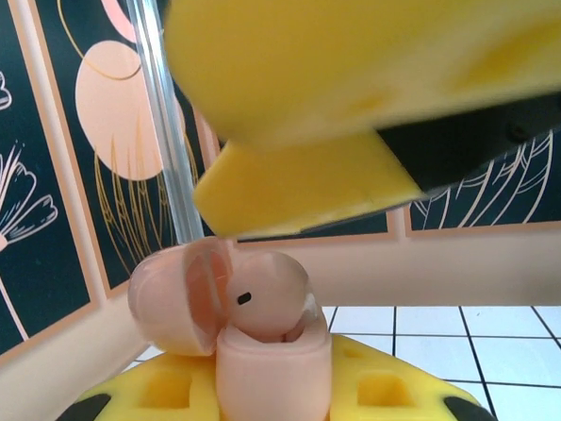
**Question:** I'd like the distance from the camera to the pink round-headed earbud at (266,299). (in m)
**Answer:** 0.063 m

**Question:** Give the depth of pixel (487,203) relative to the camera. (in m)
**Answer:** 0.630 m

**Question:** ok so pixel (189,329) and pixel (375,224), which one is further away from the camera in this shot
**Answer:** pixel (375,224)

**Question:** How far into the scene is pixel (407,275), counting from the camera in m?
**Answer:** 0.695 m

**Question:** Depth estimate for pixel (139,36), please. (in m)
**Answer:** 0.719 m

**Question:** Has pixel (460,128) got more than 0.08 m of space between it and the camera?
**Answer:** yes

**Question:** Depth of pixel (310,261) from the viewer in m?
**Answer:** 0.746 m

